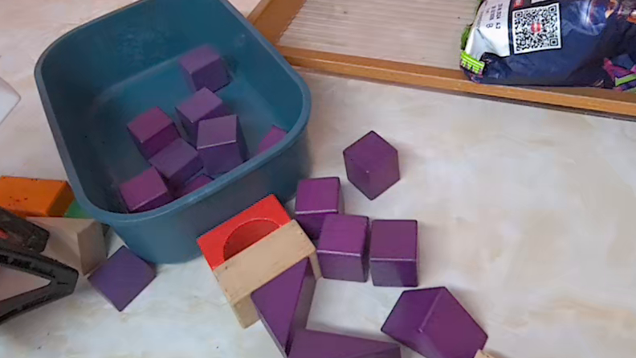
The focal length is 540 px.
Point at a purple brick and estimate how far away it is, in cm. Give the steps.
Location: (431, 323)
Opposite edges: (397, 300), (479, 349)
Span in the image = sqrt((479 - 397)^2 + (349 - 300)^2) = 96 px
Actual span: about 5.3 cm
Depth = focal length * actual span / span in the image = 540 * 5.3 / 96 = 29.8 cm
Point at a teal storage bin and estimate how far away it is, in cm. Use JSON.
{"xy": [110, 71], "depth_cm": 49.5}
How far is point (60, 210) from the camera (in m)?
0.395
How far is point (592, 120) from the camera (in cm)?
42.2
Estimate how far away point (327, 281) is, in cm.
35.3
